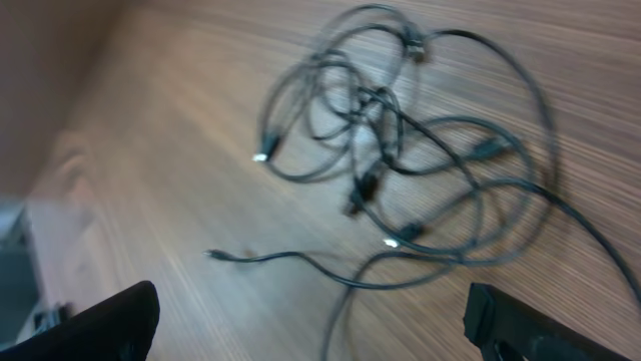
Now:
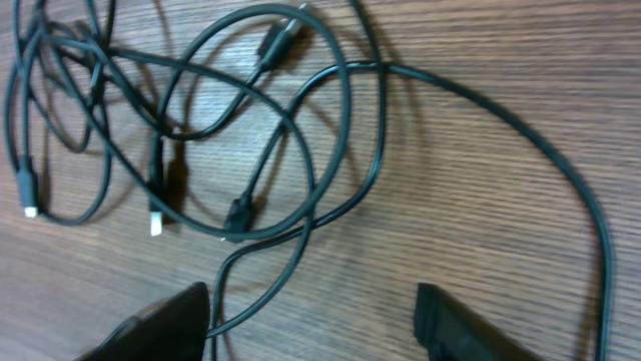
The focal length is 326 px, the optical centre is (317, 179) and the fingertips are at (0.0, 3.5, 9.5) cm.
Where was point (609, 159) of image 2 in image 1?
out of view
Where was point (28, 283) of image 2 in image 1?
[231, 195]
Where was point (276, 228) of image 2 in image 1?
[431, 250]
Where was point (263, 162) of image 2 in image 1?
[440, 211]
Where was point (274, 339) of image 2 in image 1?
[385, 316]
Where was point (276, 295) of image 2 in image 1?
[403, 290]
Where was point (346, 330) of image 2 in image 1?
[438, 336]
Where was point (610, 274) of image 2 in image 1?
out of view
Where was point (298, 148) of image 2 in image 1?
[469, 216]
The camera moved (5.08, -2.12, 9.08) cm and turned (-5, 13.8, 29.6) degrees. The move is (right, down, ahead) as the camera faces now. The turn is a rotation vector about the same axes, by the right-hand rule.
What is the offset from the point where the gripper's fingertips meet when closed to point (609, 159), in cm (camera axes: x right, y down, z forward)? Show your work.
Same point in image 1: out of view, so can't triangulate
Depth by eye ≈ 10.4 cm
Right of the camera ≈ 9.5 cm
Down from the camera ≈ -0.6 cm
From the fingertips = (right, down, depth) − fingertips = (9.5, -0.6, 10.4) − (0.0, 3.5, 9.5) = (9.5, -4.1, 0.9) cm
Between the fingers? no
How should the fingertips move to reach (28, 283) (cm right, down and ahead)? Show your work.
Same point in image 1: (231, 195)
Lens distortion: small
Corrected for the turn = (231, 195) rotated by (5, -13.8, -29.6) degrees = (158, 233)
Shift in x = 158 − 28 = 130 px
Pixels from centre = 158 − 317 = -159 px
Depth = (focal length × move right − pixels from centre × move ahead) / shift = (326 × 5.08 − (-159) × 9.08) / 130 = (1656.08 − (-1443.72)) / 130 = 3099.8 / 130 = 23.8 cm
Right of the camera ≈ -21.4 cm
Down from the camera ≈ 7.7 cm
From the fingertips = (right, down, depth) − fingertips = (-21.4, 7.7, 23.8) − (0.0, 3.5, 9.5) = (-21.4, 4.2, 14.3) cm
Between the fingers? no
